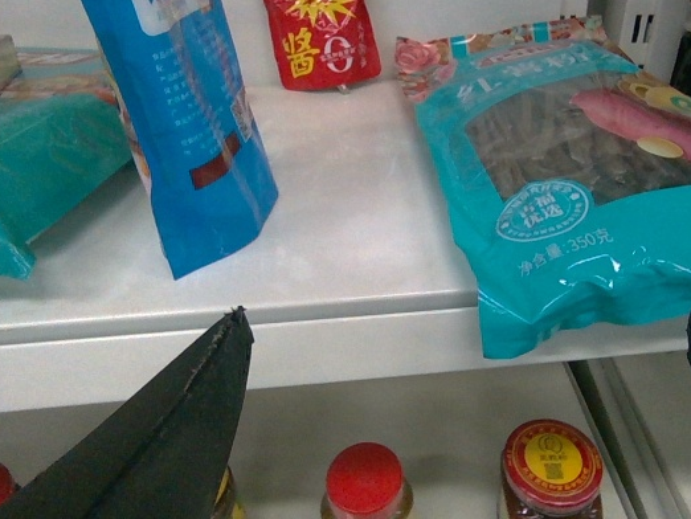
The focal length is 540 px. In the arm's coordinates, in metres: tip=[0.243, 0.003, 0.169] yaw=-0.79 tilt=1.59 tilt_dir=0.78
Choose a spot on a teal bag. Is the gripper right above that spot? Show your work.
Teal bag: at (618, 188)
Spot straight below the gripper: below the image
Gap right in the image ≈ 0.082 m
Gap up in the image ≈ 0.137 m
Image right, in the arm's axes = (cos(yaw), sin(yaw)) = (cos(-0.79), sin(-0.79)) = (0.704, -0.710)
Image up, in the arm's axes = (-sin(yaw), cos(yaw)) = (0.710, 0.704)
Move = gap right * image right + gap up * image up = 0.082 * (0.704, -0.710) + 0.137 * (0.710, 0.704) = (0.155, 0.038) m
Goal = tip + move = (0.243, 0.003) + (0.155, 0.038) = (0.398, 0.041) m
Length of the move = sqrt(0.155^2 + 0.038^2) = 0.160 m
Lined up (within 0.02 m)? 0.160 >= 0.02, so no
